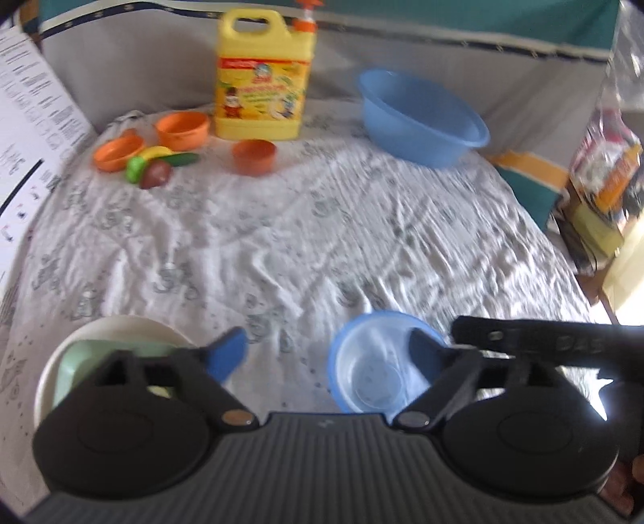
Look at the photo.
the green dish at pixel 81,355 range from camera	0.193m
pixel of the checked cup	Not in the image
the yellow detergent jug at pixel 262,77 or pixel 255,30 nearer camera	The yellow detergent jug at pixel 262,77
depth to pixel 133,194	0.345m
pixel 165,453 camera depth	0.044m
